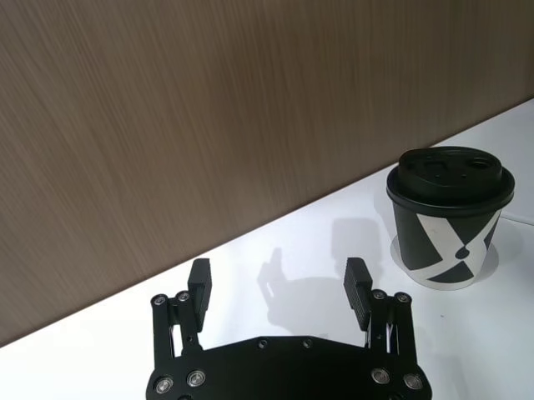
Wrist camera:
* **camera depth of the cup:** 22.6 cm
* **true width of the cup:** 8.5 cm
